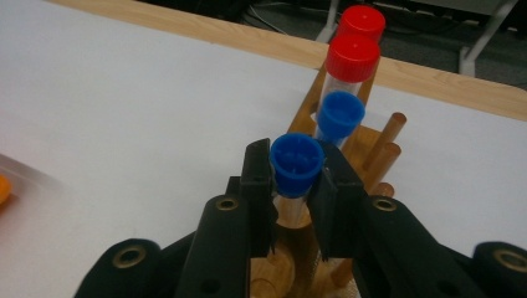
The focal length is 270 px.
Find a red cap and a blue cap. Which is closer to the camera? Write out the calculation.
Red cap: pixel (353, 52), depth ≈ 11.0 cm
Blue cap: pixel (297, 153), depth ≈ 8.8 cm
Comparison: 8.8 < 11.0
Answer: blue cap
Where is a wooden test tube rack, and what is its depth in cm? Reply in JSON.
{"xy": [290, 275], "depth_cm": 16.4}
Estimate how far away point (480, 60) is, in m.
1.49
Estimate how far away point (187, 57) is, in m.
0.33
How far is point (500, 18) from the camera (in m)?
1.24
